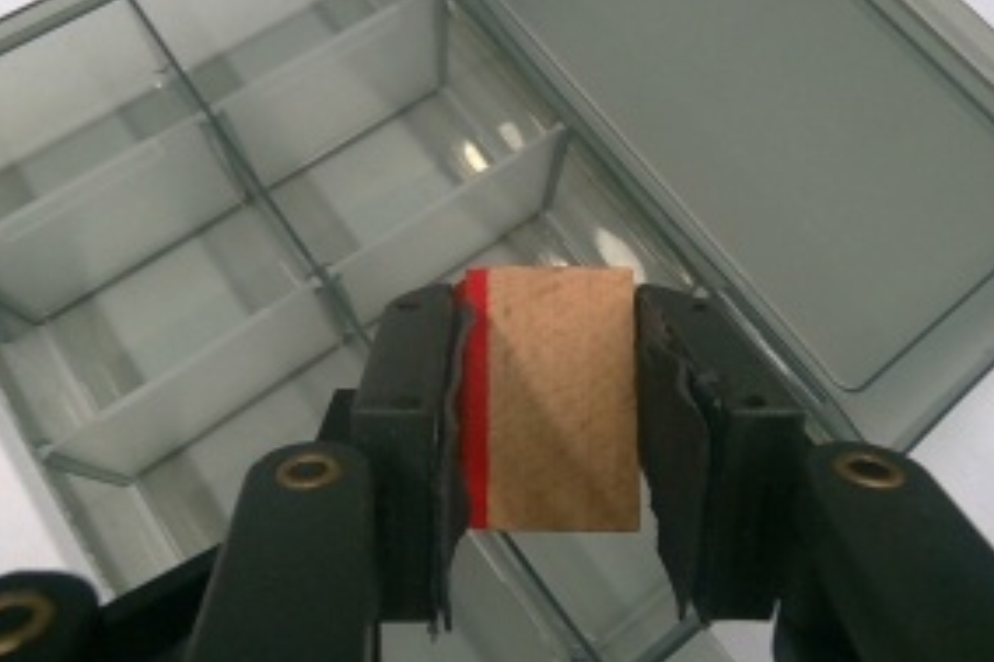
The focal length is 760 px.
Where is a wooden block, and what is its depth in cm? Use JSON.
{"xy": [547, 359], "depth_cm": 8.7}
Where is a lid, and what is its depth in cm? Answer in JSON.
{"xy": [887, 176], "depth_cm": 21.2}
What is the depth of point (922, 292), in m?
0.199
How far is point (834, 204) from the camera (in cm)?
20.8
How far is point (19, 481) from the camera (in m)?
0.181
